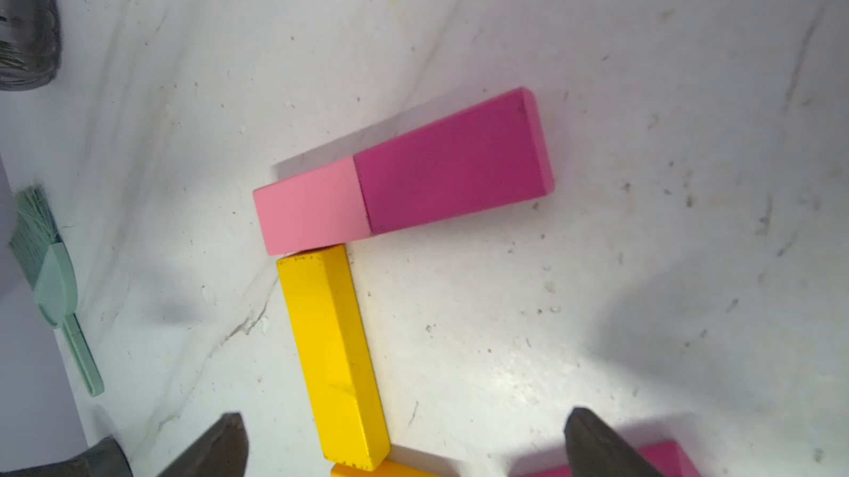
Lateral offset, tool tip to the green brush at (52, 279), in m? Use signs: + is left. 0.350
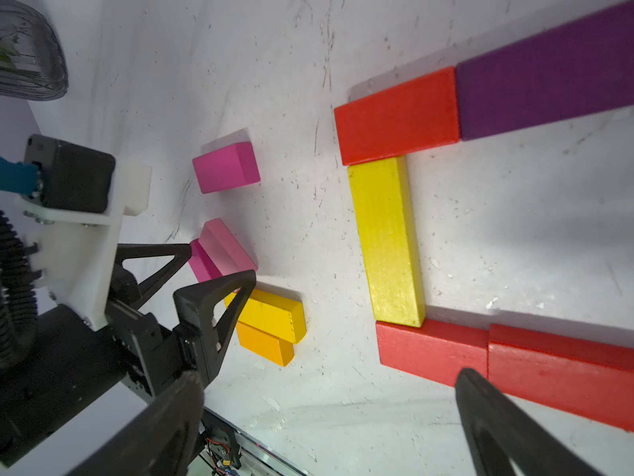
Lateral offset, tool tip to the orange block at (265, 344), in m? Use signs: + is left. 0.058
